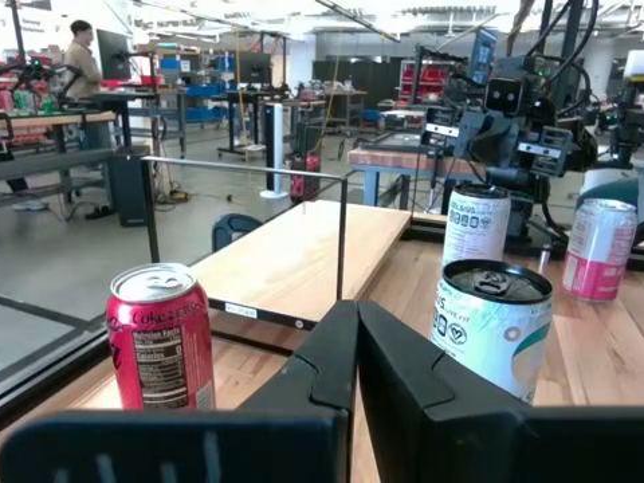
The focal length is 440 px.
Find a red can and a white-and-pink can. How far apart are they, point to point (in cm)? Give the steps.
Red can: at (158, 328), depth ≈ 26.4 cm
White-and-pink can: at (605, 216), depth ≈ 51.7 cm
Offset across the image ≈ 45.0 cm
Depth offset = 51.7 − 26.4 = 25.3 cm
Distance = √(offset across the image² + depth offset²) = √(45.0² + 25.3²) = 51.6 cm
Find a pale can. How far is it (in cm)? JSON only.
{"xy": [493, 303], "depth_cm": 20.5}
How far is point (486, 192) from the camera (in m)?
0.416
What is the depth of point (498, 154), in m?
0.535
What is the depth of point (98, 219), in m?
3.606
